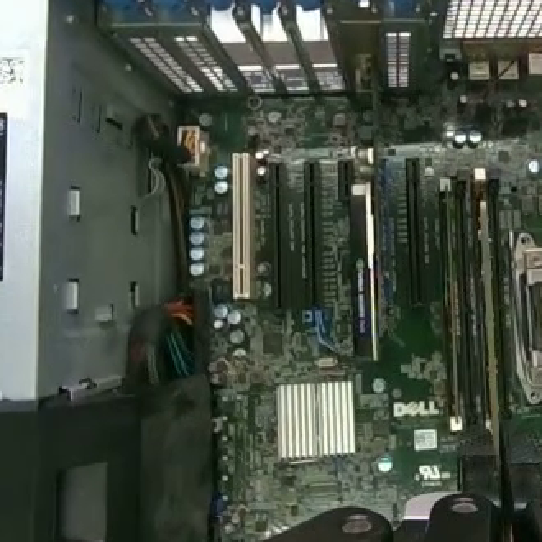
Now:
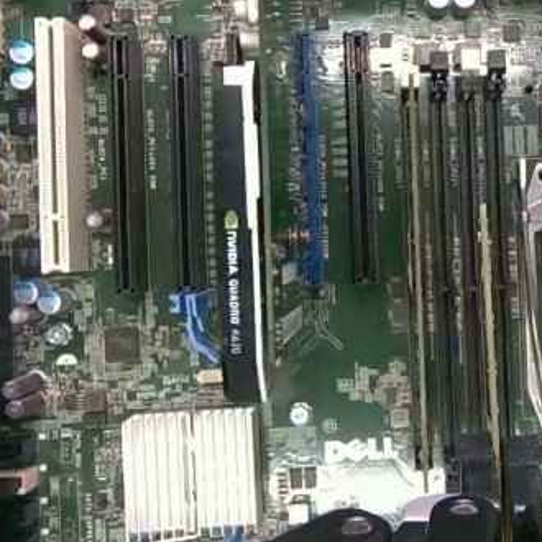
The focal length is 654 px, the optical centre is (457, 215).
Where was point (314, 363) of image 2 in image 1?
[387, 355]
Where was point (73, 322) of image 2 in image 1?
[244, 330]
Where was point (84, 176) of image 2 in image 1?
[253, 243]
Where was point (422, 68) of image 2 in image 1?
[452, 178]
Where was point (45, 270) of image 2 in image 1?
[235, 297]
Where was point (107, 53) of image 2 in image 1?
[269, 171]
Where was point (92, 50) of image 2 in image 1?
[262, 170]
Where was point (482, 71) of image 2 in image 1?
[486, 180]
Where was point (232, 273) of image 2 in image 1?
[360, 291]
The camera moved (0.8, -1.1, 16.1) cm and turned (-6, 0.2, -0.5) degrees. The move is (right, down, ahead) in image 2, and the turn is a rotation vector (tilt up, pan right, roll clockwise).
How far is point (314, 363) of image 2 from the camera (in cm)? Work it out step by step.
Same point in image 1: (387, 355)
Lens distortion: small
Without the rotation = (387, 355) rotated by (6, -0.2, 0.5) degrees = (385, 284)
Disparity in y = 284 − 363 = -79 px
Pixels from centre = 284 − 215 = 69 px
Depth = (focal length × move down − pixels from centre × move ahead) ÷ disparity = (654 × (-1.1) − 69 × 16.1) ÷ (-79) = (-719.4 − 1110.9) ÷ (-79) = -1830.3 ÷ (-79) = 23.2 cm
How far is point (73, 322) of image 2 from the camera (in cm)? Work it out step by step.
Same point in image 1: (244, 330)
Lens distortion: small
Without the rotation = (244, 330) rotated by (6, -0.2, 0.5) degrees = (243, 259)
Disparity in x = 243 − 73 = 170 px
Pixels from centre = 243 − 457 = -214 px
Depth = (focal length × move right − pixels from centre × move ahead) ÷ disparity = (654 × 0.8 − (-214) × 16.1) ÷ 170 = (523.2 − (-3445.4)) ÷ 170 = 3968.6 ÷ 170 = 23.3 cm
